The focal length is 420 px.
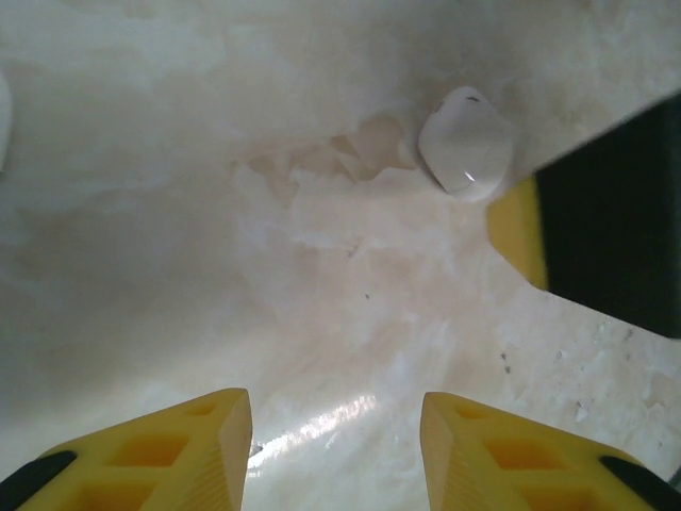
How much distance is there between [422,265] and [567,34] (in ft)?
0.642

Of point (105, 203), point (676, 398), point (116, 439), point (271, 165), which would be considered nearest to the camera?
point (116, 439)

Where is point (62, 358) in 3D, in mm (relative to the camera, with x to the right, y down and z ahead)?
(-77, 28, 118)

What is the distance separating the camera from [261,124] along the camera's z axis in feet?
0.500

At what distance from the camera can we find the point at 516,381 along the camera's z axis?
22.7 cm

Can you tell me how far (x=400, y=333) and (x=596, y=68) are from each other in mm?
242

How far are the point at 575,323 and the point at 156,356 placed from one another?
0.800 feet

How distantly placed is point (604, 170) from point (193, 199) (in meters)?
0.121

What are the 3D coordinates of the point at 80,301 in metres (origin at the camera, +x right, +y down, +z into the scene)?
(-0.074, 0.012, 0.121)

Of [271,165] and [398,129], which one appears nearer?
[271,165]

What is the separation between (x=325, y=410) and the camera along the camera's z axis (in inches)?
6.44

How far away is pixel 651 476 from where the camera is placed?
0.057 meters

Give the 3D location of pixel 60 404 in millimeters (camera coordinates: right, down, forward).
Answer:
(-78, 41, 118)

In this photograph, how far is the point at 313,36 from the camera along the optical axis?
165mm

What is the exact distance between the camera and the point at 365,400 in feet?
0.570

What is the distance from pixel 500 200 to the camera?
0.140 metres

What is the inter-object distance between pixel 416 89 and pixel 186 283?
5.30 inches

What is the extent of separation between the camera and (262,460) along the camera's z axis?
5.87 inches

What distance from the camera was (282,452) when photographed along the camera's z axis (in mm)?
154

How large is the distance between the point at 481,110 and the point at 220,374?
0.509ft

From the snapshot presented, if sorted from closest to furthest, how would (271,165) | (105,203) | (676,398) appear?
1. (105,203)
2. (271,165)
3. (676,398)

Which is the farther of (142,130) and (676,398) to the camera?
(676,398)
